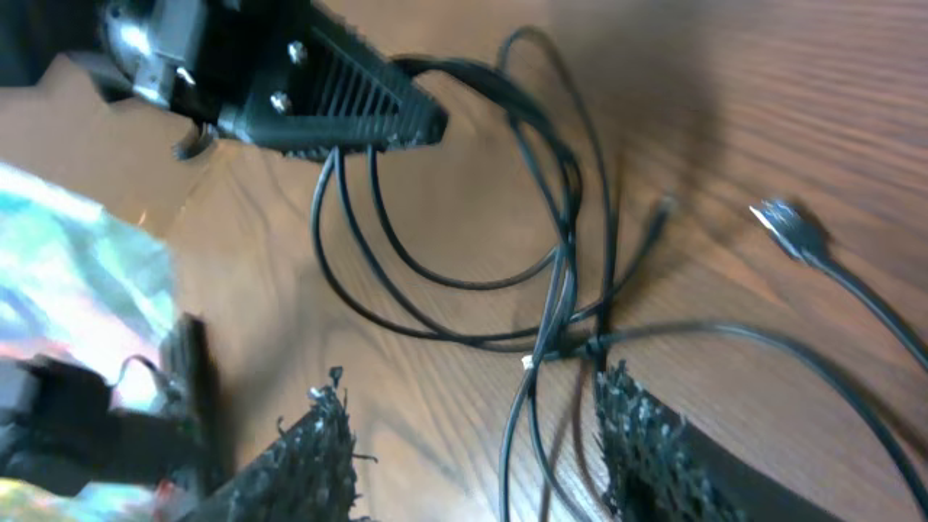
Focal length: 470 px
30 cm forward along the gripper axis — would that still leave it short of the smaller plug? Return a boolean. false
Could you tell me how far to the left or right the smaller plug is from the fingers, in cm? right 15.4 cm
